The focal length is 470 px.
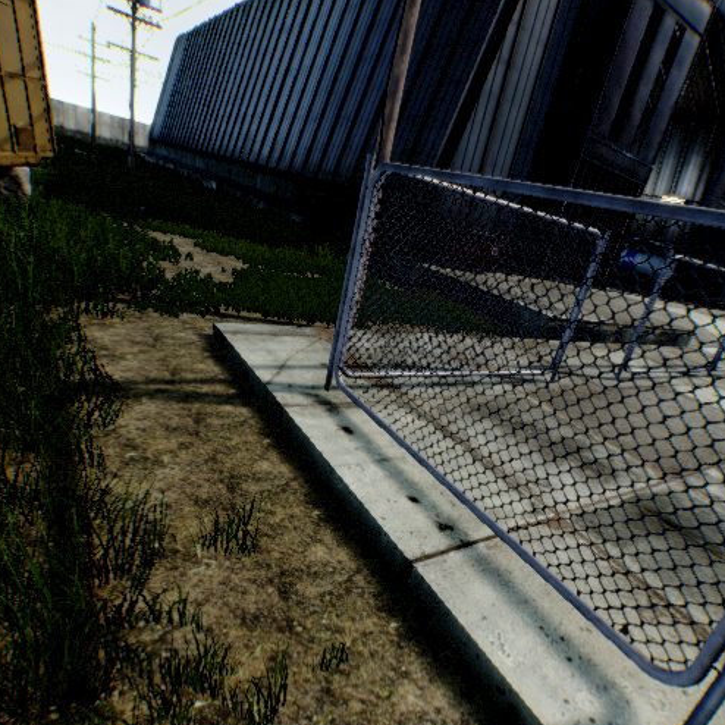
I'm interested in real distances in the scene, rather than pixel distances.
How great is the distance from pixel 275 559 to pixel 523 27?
640 inches

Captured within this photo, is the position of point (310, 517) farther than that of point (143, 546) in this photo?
Yes

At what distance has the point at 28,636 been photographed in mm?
1928

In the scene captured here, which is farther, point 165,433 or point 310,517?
point 165,433

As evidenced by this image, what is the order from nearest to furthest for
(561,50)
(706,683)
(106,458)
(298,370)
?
(706,683)
(106,458)
(298,370)
(561,50)

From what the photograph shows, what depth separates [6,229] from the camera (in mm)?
7075

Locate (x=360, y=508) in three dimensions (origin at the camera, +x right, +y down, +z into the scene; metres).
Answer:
(-0.01, 1.01, 3.18)

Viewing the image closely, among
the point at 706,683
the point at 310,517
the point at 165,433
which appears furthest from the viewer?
the point at 165,433

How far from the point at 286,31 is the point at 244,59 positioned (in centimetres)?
613

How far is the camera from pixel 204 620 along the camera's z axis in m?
2.31

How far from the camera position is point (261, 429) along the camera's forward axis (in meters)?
4.21

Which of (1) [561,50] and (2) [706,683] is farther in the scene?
(1) [561,50]

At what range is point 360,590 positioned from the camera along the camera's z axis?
2.65 meters

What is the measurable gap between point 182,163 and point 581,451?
4117 centimetres

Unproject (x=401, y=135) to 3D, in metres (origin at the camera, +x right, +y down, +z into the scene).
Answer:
(1.30, -7.16, 15.47)

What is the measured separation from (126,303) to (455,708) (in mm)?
6405

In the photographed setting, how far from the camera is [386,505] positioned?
3.18 meters

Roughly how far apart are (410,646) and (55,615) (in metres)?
1.61

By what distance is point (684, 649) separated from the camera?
239 cm

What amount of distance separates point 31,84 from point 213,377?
11.0 meters

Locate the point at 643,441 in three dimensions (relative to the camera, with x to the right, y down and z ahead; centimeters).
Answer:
(338, 95, 531)

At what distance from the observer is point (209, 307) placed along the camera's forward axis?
7.08 m

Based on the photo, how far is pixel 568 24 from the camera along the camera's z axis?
14524 millimetres
